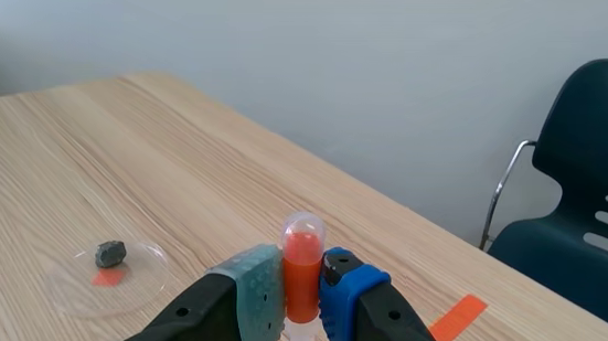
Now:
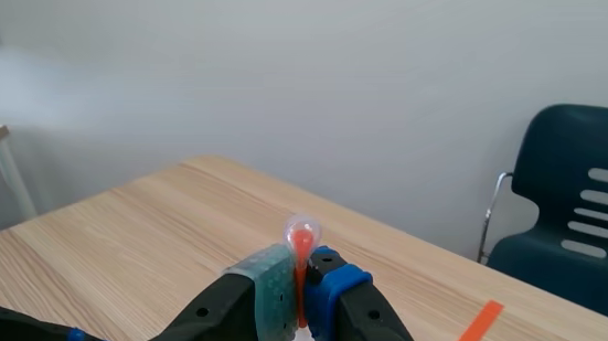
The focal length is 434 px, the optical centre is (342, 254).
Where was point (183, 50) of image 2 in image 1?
out of view
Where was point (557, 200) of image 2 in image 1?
[587, 182]
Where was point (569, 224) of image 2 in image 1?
[597, 214]
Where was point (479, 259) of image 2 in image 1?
[482, 244]
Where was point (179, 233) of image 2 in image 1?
[75, 155]
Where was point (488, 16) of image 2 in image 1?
out of view
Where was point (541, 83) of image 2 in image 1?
[588, 29]
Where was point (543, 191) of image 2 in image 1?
[571, 169]
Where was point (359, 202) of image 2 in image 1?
[350, 160]
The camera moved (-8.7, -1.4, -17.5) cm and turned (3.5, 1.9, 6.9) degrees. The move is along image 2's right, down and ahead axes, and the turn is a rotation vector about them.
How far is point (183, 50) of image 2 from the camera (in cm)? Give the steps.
Match in image 1: out of view, so can't triangulate
Estimated depth ≈ 100.7 cm
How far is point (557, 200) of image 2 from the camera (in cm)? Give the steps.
Match in image 1: (587, 182)
Lens distortion: small
Without the rotation = (587, 182) rotated by (-3.5, -1.9, -6.9) degrees = (558, 183)
Parallax in y = 183 - 200 = -17 px
Pixels from centre = 183 - 254 = -71 px
Depth = (focal length * move down - pixels from centre * move ahead) / parallax = (434 * (-1.4) - (-71) * (-17.5)) / (-17) = (-607.6 - 1242.5) / (-17) = -1850.1 / (-17) = 108.8 cm
